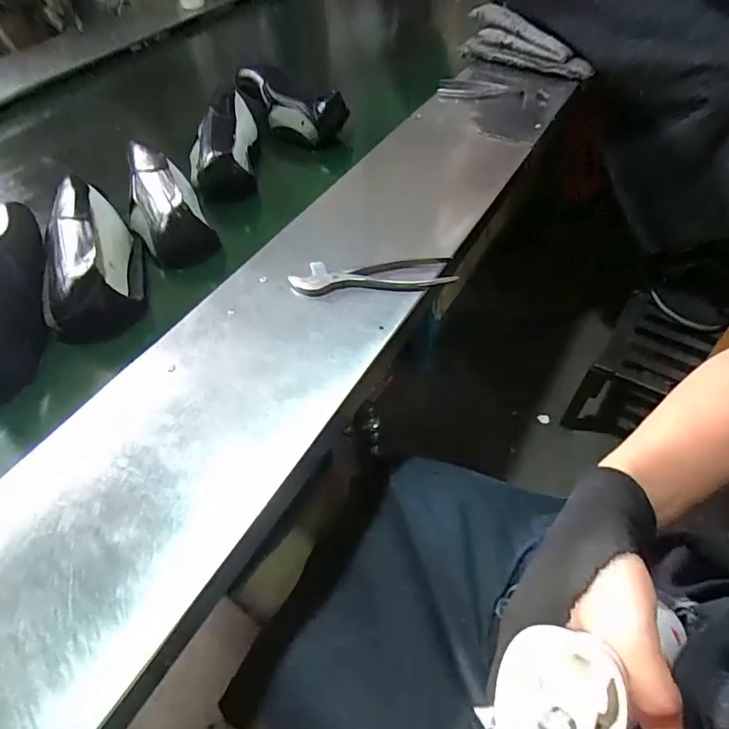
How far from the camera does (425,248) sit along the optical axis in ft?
3.523

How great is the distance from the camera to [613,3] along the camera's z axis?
34.80 inches

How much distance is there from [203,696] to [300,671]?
0.543 meters

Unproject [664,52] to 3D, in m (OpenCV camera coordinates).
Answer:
(0.630, -0.654, 1.013)

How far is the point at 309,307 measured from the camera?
0.560 metres

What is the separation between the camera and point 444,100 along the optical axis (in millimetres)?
885

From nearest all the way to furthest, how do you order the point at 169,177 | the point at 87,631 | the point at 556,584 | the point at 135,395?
1. the point at 556,584
2. the point at 87,631
3. the point at 135,395
4. the point at 169,177

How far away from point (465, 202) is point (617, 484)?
853 millimetres

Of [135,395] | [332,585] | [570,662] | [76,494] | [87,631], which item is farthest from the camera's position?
[332,585]

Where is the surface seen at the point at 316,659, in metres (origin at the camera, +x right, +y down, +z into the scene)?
(-0.049, 0.304, 0.497)

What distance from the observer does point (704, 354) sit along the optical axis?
113.6 cm

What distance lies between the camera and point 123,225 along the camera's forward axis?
0.673m

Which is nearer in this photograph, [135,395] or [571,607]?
[571,607]

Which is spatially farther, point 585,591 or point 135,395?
point 135,395

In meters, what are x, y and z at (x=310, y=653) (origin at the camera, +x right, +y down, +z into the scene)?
(-0.056, 0.300, 0.500)

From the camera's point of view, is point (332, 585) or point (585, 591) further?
point (332, 585)

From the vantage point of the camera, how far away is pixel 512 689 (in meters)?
0.223

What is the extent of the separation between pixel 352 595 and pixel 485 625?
0.161 m

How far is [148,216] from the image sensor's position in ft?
2.163

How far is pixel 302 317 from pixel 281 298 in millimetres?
43

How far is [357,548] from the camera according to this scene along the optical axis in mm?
579

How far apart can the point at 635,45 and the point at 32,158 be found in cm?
114.1

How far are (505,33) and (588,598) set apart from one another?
106.1 cm
